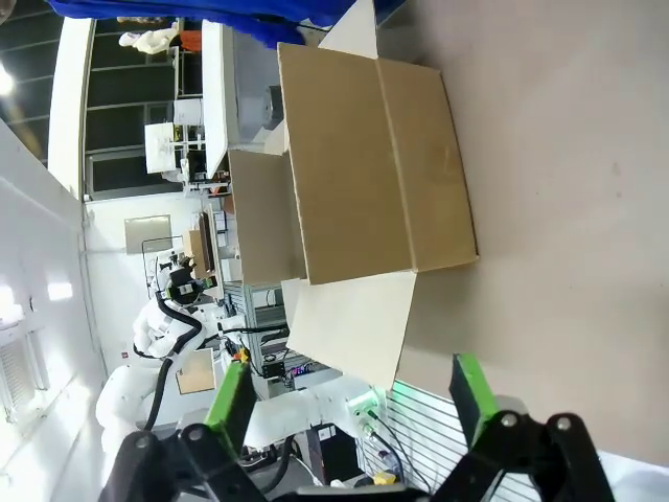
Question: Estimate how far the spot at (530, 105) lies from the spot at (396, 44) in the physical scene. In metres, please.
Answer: About 0.300 metres, straight-line.

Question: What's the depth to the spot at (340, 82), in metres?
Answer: Maybe 0.394 metres.

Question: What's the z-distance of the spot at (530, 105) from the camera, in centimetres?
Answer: 34.5 centimetres from the camera.

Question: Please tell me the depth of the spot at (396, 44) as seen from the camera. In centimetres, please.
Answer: I'd say 55.2 centimetres.

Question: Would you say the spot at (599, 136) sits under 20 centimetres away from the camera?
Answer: No.

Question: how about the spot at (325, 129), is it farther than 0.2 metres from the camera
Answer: Yes.

